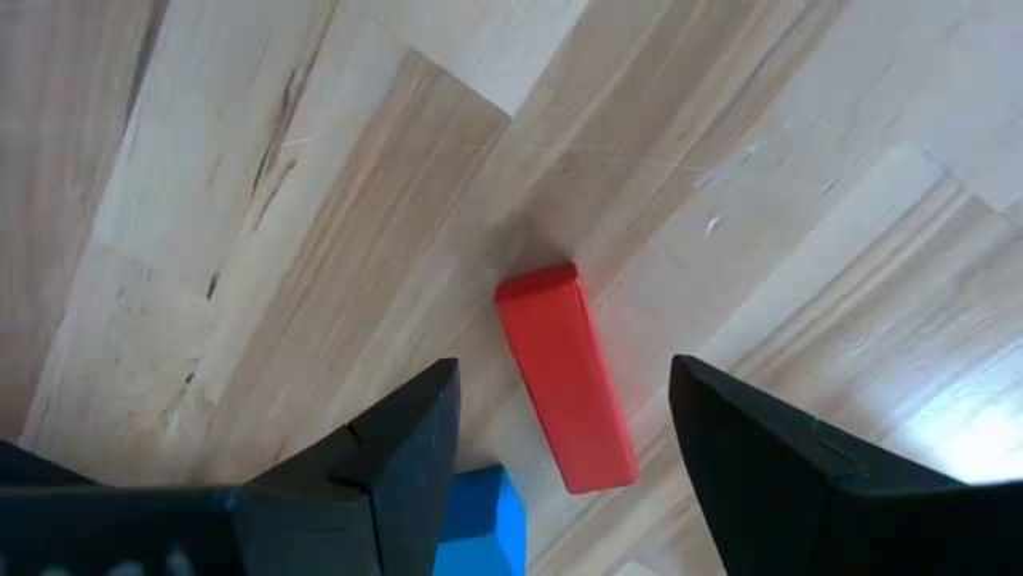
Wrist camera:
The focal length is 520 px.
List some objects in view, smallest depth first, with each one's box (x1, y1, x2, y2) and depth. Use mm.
red rectangular block: [496, 264, 639, 494], 147 mm
blue block: [433, 466, 526, 576], 167 mm

